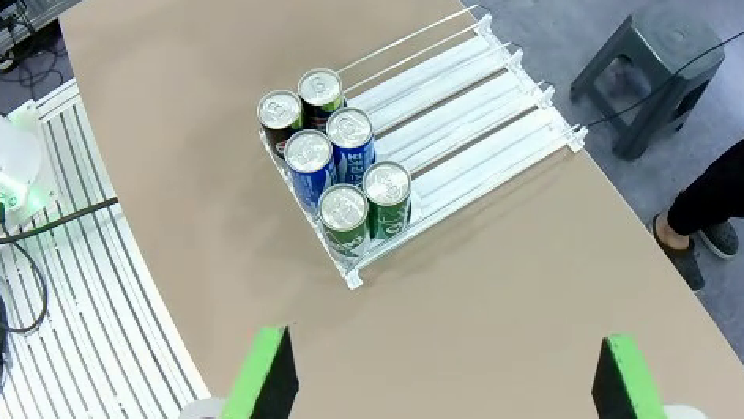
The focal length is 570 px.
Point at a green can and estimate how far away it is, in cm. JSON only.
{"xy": [385, 180], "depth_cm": 59.2}
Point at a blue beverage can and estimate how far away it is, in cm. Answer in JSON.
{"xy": [350, 133], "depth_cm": 61.0}
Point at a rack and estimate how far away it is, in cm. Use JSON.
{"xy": [459, 117], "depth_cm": 78.3}
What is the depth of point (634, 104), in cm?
182.7
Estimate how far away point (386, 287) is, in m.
0.689
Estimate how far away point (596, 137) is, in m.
1.845
